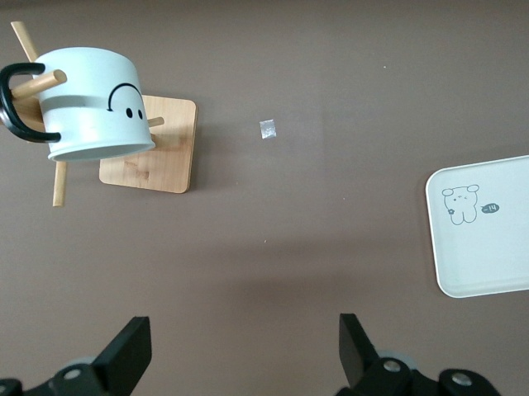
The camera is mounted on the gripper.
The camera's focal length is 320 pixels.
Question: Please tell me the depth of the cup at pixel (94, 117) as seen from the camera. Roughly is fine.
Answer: It's roughly 11 in from the lens.

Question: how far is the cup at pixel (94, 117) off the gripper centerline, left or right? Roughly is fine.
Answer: 5 in to the left, more or less.

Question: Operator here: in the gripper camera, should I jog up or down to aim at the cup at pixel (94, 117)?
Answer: The answer is up.

